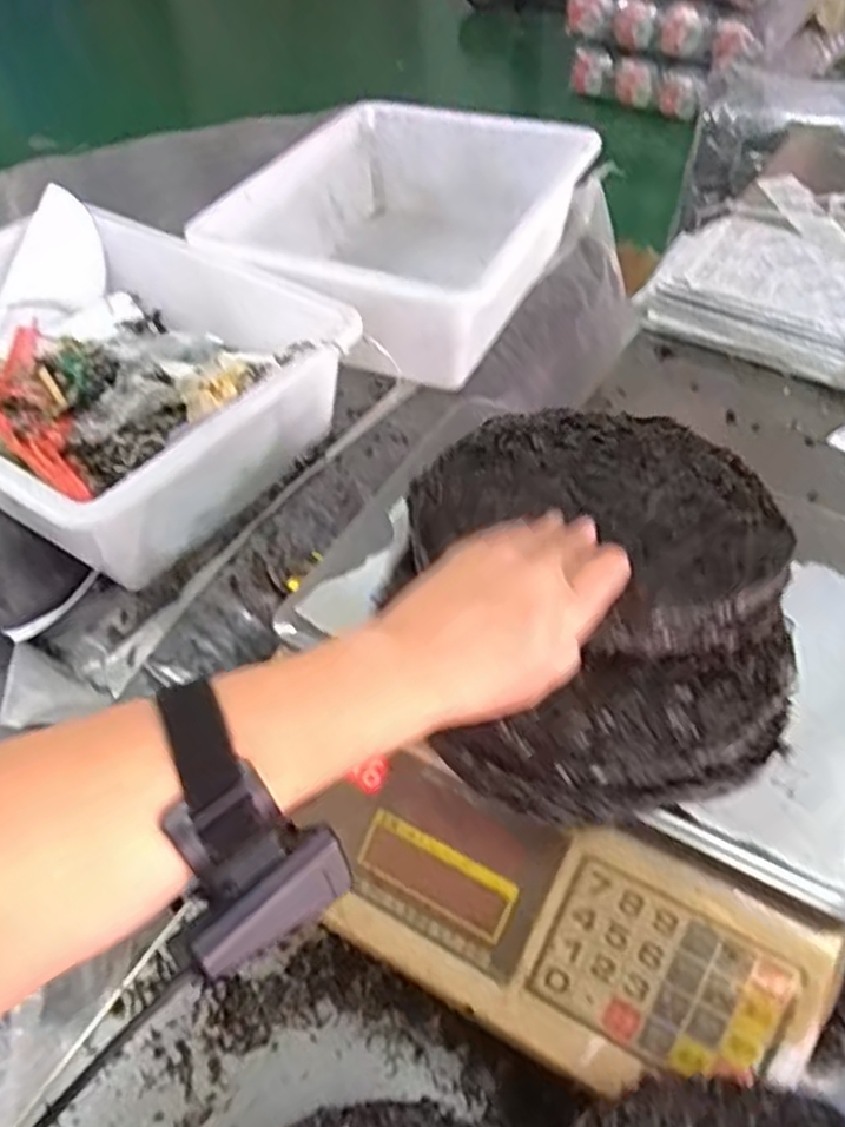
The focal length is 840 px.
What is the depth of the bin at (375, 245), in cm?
83.7
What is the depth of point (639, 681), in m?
0.407
